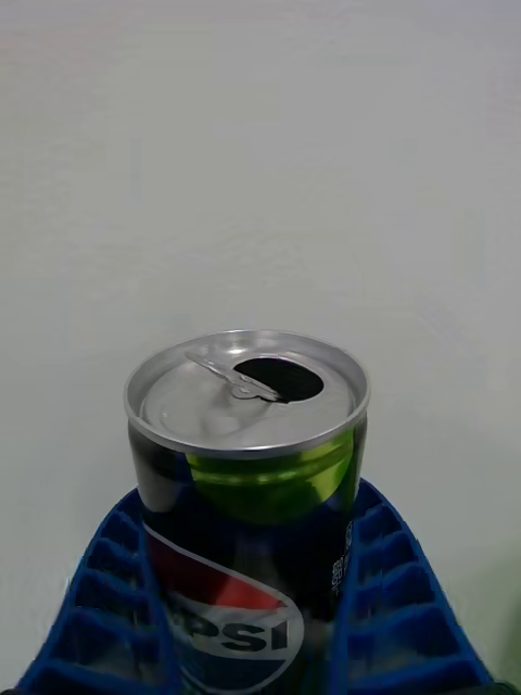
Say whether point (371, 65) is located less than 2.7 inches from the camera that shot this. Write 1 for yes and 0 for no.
0
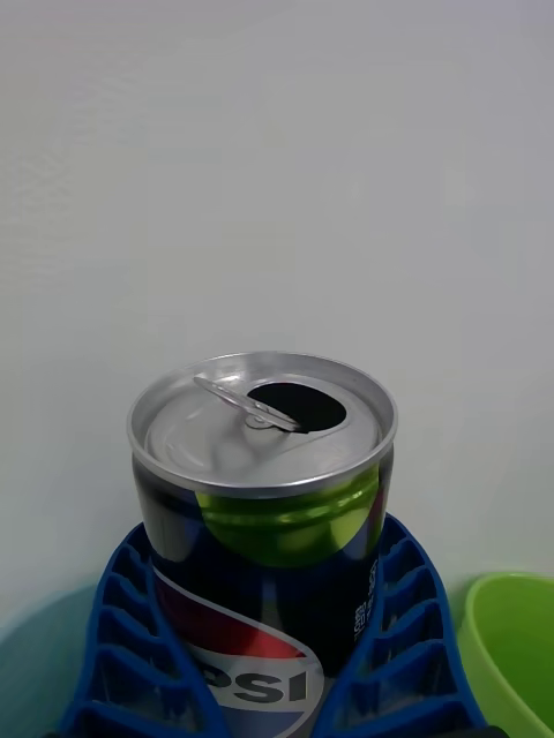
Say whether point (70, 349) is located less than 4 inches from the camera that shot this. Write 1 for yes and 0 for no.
0
